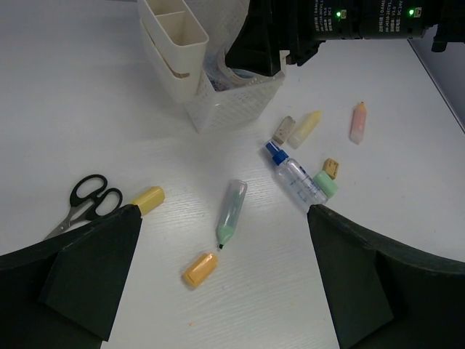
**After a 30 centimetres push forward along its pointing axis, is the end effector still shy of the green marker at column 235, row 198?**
no

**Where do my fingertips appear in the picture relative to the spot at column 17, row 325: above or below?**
above

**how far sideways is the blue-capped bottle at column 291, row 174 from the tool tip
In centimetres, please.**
9.5 centimetres to the right

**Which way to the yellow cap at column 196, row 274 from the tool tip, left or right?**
left

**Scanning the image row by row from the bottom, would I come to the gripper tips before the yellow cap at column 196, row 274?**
no

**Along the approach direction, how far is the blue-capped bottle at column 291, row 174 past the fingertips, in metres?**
0.200 metres

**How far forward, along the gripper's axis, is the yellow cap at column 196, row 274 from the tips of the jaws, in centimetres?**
4.5 centimetres

